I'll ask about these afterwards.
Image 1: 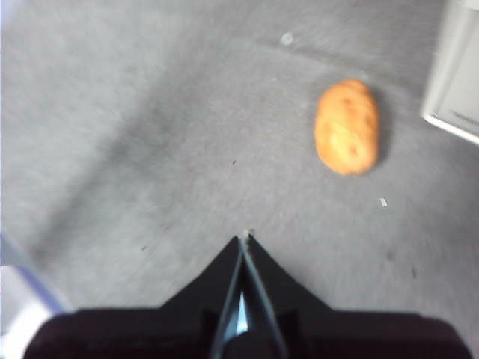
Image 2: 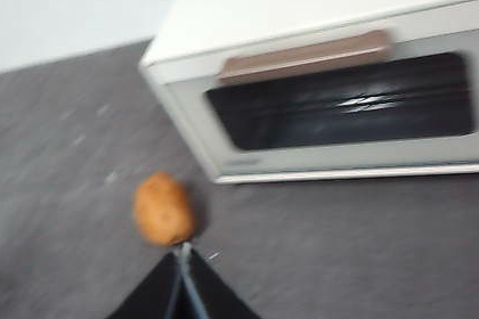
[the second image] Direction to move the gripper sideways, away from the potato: right.
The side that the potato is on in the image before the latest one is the right.
